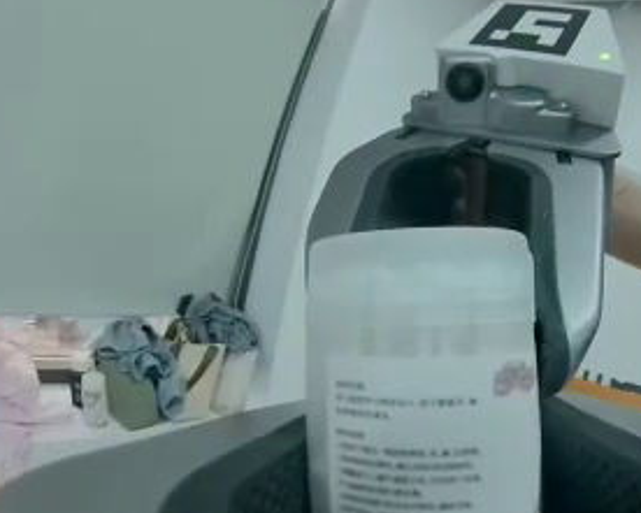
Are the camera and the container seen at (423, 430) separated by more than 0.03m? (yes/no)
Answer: Yes
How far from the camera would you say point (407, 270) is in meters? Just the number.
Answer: 0.07
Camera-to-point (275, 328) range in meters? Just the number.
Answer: 1.35
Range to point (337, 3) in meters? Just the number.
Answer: 1.34
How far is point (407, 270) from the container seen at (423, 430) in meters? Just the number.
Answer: 0.03
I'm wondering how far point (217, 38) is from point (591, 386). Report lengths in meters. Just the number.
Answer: 2.11
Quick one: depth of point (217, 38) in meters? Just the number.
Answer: 1.18
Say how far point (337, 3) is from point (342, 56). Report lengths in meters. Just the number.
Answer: 0.33
